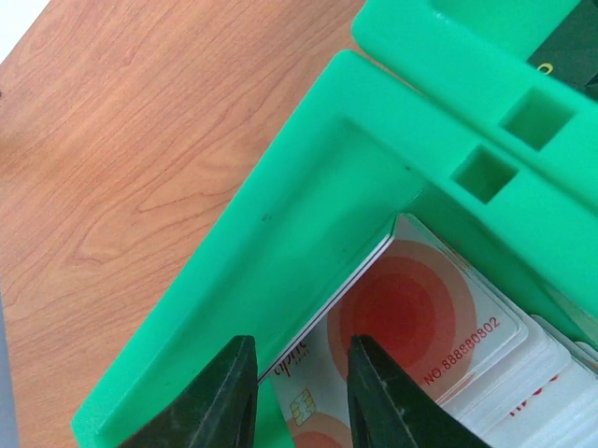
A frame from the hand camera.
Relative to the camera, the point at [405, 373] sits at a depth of 3 inches.
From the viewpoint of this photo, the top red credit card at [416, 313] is 4 inches away.
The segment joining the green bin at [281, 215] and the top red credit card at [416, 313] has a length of 2 inches.
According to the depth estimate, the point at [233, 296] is 3 inches from the camera.
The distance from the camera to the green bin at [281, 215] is 3 inches.
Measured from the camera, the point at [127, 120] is 9 inches away.
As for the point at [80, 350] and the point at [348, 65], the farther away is the point at [80, 350].
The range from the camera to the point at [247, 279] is 3 inches.
